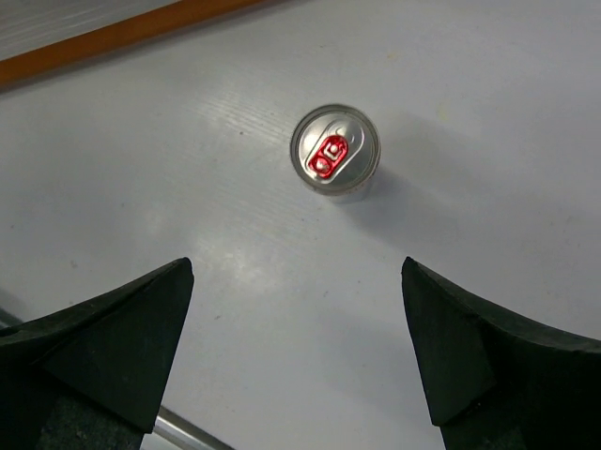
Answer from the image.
### I'm about to grab the can. How wide is it?
[A] 9.4 cm
[B] 5.0 cm
[C] 2.7 cm
[B] 5.0 cm

### I'd like the distance from the camera to the can.
[A] 20.7 cm
[B] 39.1 cm
[C] 11.0 cm
[D] 5.8 cm
[A] 20.7 cm

